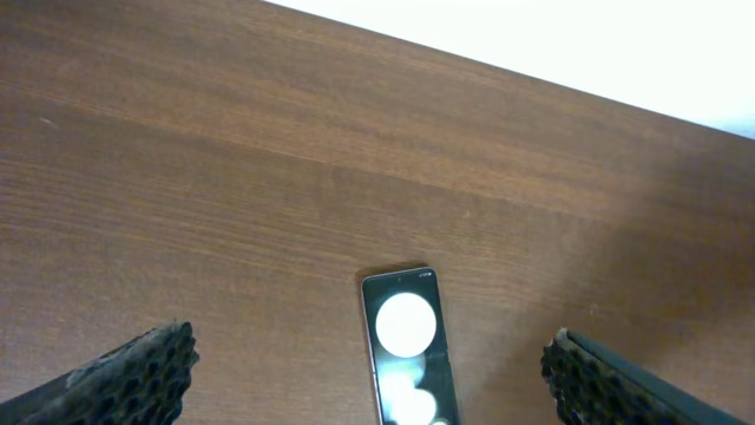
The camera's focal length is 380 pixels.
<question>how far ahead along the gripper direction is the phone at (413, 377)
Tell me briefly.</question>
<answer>Close to 0.173 m.</answer>
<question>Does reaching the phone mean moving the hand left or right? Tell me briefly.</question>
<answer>The phone? right.</answer>
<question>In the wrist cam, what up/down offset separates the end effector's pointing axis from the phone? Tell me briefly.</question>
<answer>Offset is 0.211 m down.</answer>
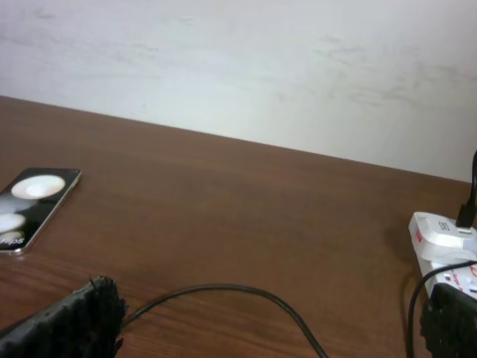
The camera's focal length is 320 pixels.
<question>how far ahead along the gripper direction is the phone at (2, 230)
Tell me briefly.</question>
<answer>Close to 0.208 m.</answer>
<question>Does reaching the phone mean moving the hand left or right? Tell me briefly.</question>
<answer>The phone? left.</answer>
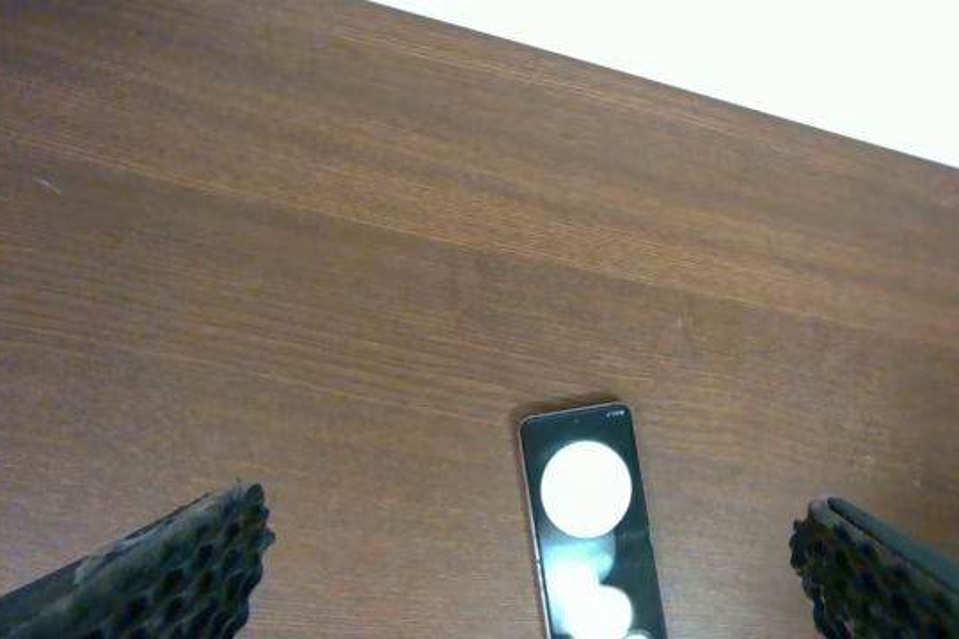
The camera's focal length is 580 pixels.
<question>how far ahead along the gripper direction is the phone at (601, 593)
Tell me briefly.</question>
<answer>Close to 0.165 m.</answer>
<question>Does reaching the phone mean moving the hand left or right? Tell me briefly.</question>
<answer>The phone? right.</answer>
